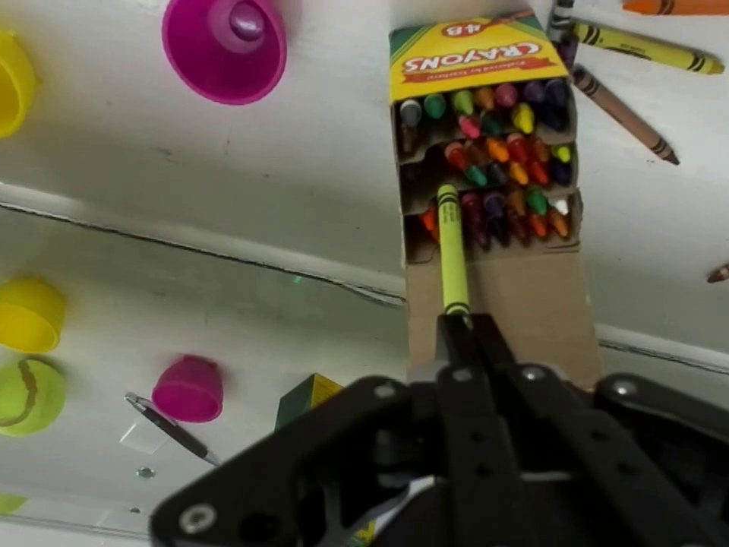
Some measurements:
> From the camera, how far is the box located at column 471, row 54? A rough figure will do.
It's roughly 25 cm from the lens.
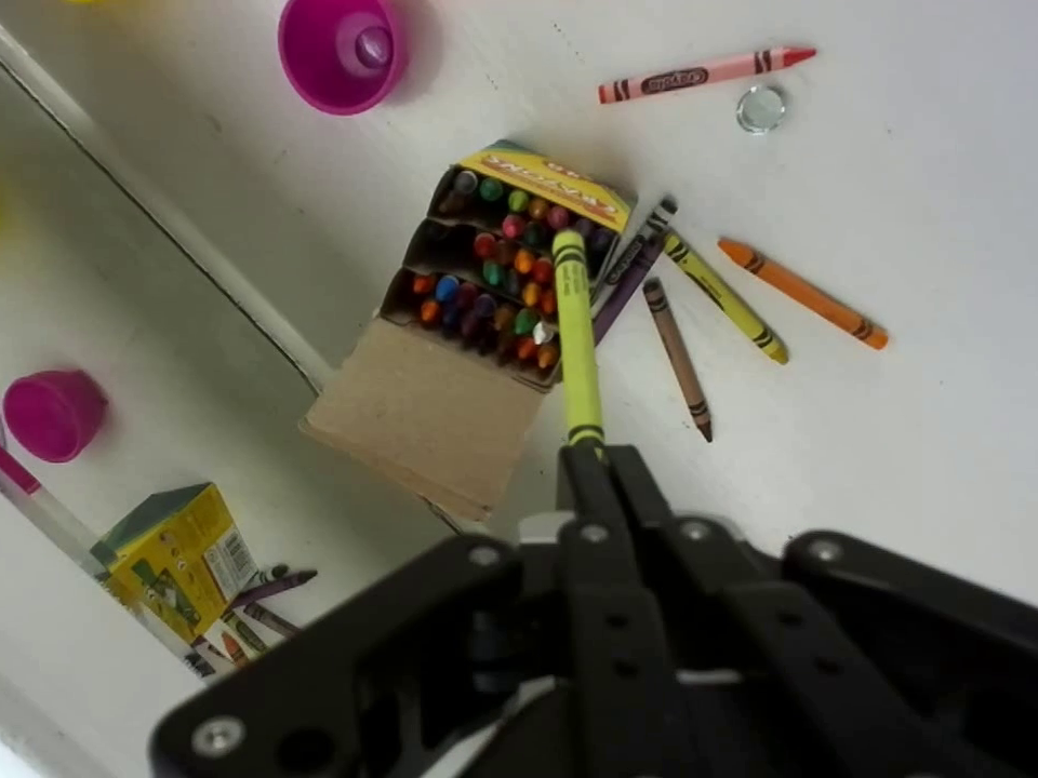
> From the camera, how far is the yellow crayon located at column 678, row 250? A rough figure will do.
It's roughly 38 cm from the lens.
